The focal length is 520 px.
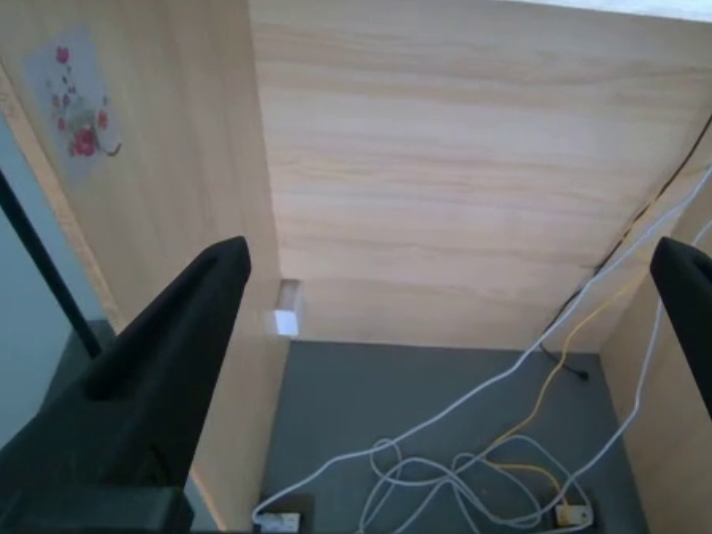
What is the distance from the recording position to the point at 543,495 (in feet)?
3.289

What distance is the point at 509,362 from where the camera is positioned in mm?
1179

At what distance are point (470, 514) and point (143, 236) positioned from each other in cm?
83.9

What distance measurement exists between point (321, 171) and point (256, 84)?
174 millimetres

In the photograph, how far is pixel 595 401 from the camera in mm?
1120

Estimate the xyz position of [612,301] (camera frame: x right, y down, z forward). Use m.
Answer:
(0.540, 0.075, 1.075)

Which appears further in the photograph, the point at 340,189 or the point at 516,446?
the point at 516,446

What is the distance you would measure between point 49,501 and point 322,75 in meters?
0.757

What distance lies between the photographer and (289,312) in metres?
1.007

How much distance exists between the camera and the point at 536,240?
0.967m

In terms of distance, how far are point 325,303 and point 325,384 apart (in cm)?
17.6

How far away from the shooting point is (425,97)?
78.1 centimetres

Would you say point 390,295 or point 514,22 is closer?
point 514,22

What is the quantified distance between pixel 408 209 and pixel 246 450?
1.559 feet

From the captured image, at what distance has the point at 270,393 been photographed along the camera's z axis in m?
1.030

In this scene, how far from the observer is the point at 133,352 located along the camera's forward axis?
0.319ft

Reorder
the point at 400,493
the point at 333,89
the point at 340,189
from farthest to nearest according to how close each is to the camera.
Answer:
the point at 400,493 > the point at 340,189 > the point at 333,89

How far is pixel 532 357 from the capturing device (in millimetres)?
1184

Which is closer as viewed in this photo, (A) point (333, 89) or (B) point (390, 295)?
(A) point (333, 89)

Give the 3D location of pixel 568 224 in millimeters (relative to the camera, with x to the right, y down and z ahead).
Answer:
(385, -76, 937)

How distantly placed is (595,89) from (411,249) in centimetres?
41.4

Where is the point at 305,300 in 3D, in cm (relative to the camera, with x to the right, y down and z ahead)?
(-10.0, 7.1, 111.3)

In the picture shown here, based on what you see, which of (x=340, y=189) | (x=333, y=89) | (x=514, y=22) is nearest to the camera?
(x=514, y=22)
